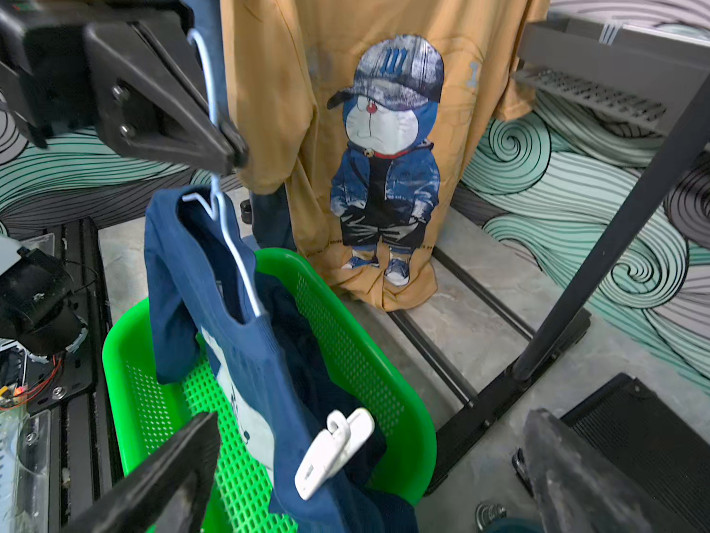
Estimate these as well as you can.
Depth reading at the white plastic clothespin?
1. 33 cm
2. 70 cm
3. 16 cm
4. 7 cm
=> 3.
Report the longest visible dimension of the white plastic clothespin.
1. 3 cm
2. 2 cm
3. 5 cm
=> 3.
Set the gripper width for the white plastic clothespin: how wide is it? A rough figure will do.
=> 2 cm
